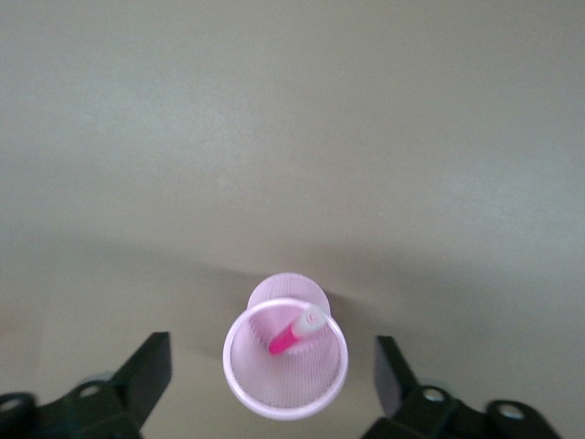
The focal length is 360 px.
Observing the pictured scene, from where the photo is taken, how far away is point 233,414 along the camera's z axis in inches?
14.18

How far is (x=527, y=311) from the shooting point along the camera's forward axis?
0.348m

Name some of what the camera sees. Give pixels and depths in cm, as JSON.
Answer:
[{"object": "pink marker", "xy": [294, 334], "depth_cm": 26.4}, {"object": "pink cup", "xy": [245, 375], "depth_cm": 28.1}]

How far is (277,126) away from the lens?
1.100 feet

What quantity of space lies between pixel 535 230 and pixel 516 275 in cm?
4.8

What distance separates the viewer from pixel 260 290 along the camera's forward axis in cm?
33.0

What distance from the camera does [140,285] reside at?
1.146 feet

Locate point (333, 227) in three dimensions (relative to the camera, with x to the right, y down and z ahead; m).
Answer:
(0.037, 0.004, 0.343)

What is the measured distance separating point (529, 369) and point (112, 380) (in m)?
0.391

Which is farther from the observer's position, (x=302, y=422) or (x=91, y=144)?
(x=302, y=422)

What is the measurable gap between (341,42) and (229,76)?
0.109 metres

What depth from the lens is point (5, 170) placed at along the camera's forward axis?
0.341 meters

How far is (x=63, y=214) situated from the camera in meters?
0.344

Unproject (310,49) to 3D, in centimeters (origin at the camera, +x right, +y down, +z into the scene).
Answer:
(1.4, -16.2, 32.9)

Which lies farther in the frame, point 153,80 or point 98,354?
point 98,354

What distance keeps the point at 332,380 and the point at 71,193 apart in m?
0.296

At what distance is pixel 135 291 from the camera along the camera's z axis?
35.0cm

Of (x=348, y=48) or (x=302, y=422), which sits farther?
(x=302, y=422)
